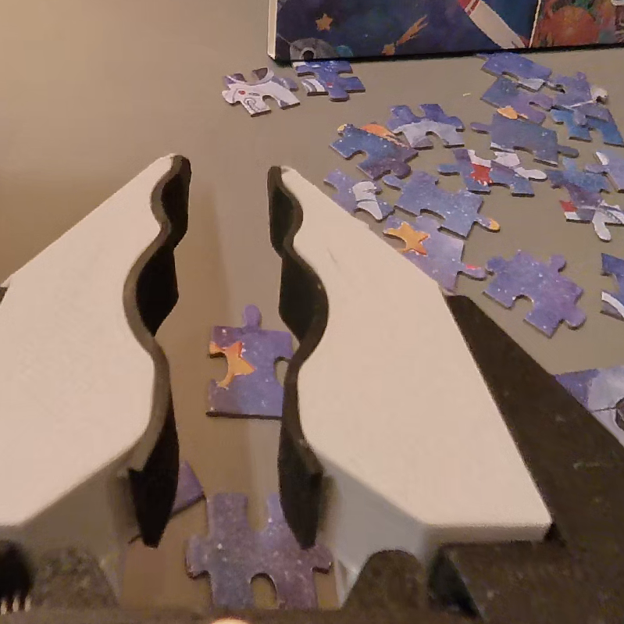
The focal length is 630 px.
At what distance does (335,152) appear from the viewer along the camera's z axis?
275 mm

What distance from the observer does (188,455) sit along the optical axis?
0.185 meters

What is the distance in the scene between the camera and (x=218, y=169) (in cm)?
25.5

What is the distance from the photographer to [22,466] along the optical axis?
0.069 meters

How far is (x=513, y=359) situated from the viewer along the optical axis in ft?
0.292
